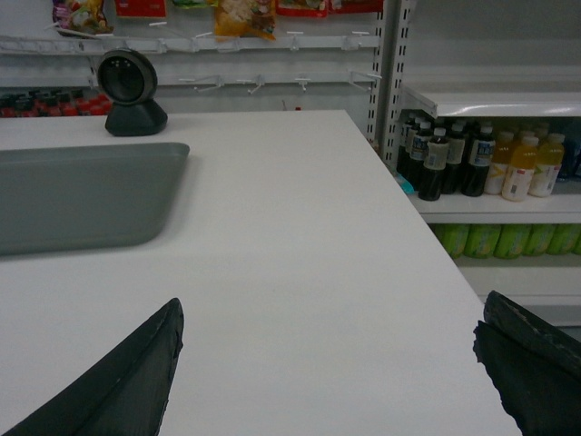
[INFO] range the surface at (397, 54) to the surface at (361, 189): 91.4 cm
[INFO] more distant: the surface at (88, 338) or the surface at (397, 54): the surface at (397, 54)
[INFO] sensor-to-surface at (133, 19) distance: 107.1 cm
